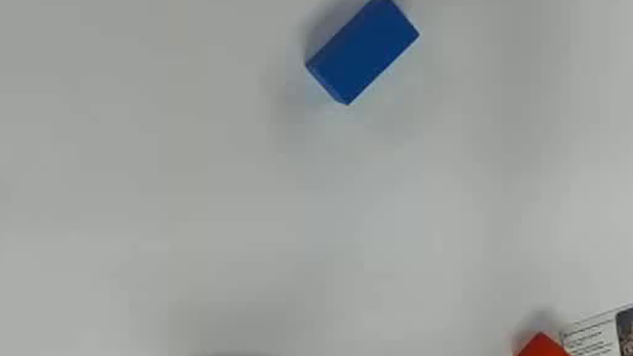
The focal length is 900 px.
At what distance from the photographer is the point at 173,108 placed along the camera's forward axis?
1.805 ft

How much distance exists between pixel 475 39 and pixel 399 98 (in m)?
0.062

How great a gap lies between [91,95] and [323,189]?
0.151m

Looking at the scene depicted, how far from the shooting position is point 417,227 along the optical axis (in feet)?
1.953

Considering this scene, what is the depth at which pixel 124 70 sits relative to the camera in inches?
21.31

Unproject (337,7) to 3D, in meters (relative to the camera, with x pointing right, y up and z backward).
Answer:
(0.014, 0.102, -0.562)

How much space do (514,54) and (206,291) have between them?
25.0 cm

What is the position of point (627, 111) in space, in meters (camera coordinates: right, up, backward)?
(0.212, 0.045, -0.614)

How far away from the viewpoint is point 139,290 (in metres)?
0.563

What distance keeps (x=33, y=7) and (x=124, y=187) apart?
11.2 centimetres

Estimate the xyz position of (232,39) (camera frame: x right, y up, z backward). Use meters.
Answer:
(-0.050, 0.081, -0.551)

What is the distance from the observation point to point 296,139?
0.569 metres

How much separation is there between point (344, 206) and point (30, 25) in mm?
214

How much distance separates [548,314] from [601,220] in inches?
2.98

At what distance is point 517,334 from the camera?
62.3cm

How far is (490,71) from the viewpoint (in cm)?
58.9

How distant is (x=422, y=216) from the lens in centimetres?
59.5

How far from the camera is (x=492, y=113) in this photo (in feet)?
1.949
